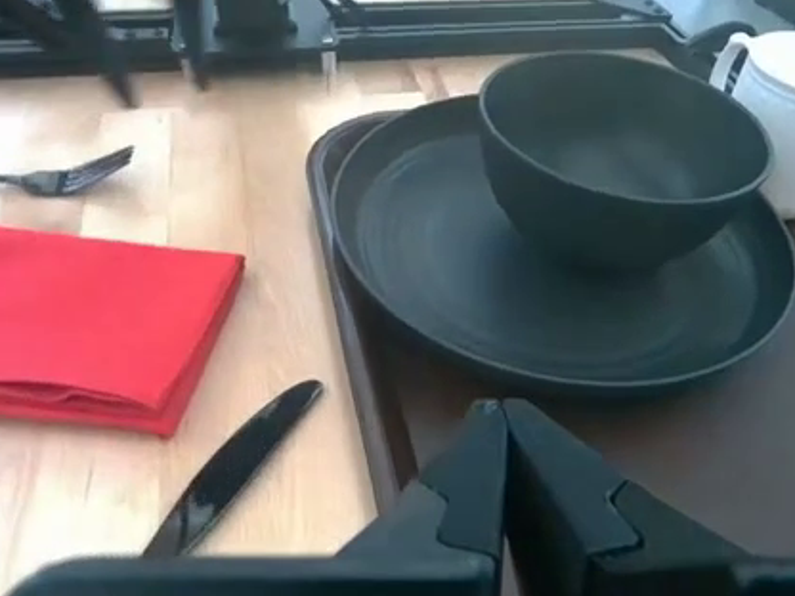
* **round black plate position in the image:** [409, 218]
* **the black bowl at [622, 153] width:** 127 millimetres
